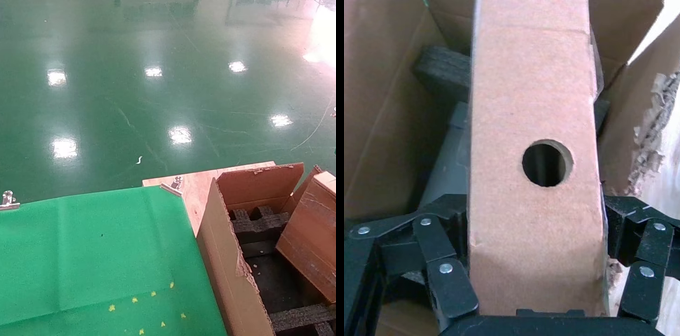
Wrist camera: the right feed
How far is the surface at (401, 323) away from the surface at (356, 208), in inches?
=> About 6.4 inches.
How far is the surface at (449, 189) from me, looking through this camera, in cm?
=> About 49.0 centimetres.
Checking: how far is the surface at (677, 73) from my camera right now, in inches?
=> About 9.2 inches.
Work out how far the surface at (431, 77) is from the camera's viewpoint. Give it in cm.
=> About 41.5 centimetres.
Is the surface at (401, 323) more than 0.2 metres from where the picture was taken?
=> Yes.
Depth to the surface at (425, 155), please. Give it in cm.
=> About 52.2 centimetres.
